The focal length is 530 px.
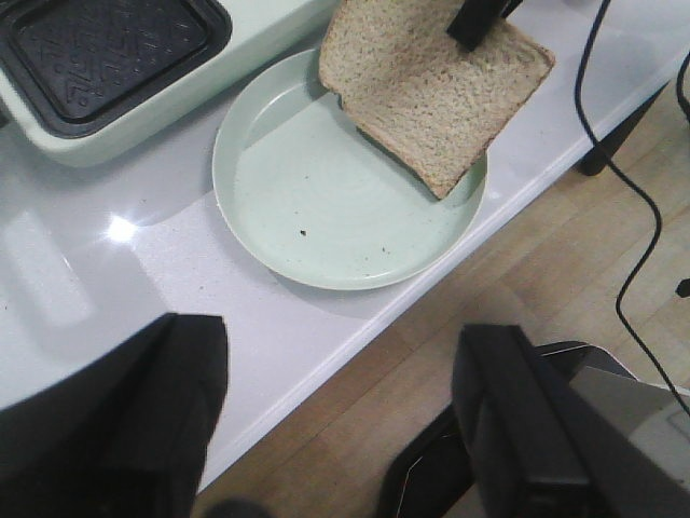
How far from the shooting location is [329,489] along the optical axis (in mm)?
1006

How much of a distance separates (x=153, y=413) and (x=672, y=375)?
121.3 centimetres

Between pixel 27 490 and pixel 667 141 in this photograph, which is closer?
pixel 27 490

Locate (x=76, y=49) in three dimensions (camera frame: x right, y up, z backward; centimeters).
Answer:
(-17.7, 12.2, -34.9)

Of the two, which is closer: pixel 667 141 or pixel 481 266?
pixel 481 266

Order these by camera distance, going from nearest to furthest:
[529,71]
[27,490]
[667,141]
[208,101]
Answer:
[27,490]
[529,71]
[208,101]
[667,141]

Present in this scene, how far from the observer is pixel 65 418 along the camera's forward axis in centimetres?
7.2

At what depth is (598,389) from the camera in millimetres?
807

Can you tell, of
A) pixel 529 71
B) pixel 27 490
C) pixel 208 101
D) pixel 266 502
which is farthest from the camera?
pixel 266 502

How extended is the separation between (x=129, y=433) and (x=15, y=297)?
0.33m

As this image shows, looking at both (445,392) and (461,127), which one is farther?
(445,392)

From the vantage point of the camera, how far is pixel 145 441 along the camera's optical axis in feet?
0.25

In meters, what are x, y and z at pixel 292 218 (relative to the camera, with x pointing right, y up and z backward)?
(-0.036, 0.011, -0.358)

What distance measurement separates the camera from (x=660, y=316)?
1098 mm

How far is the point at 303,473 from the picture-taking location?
1017 millimetres

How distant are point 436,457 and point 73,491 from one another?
3.156 ft

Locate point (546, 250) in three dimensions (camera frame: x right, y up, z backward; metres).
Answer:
(0.437, -0.035, -1.158)

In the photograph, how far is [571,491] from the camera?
0.07m

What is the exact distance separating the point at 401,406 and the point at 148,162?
0.82 metres

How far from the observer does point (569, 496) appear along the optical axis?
0.07m

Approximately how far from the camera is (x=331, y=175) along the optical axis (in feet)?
1.21

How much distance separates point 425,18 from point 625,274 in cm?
99.6

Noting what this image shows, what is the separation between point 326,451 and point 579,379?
48.5 centimetres
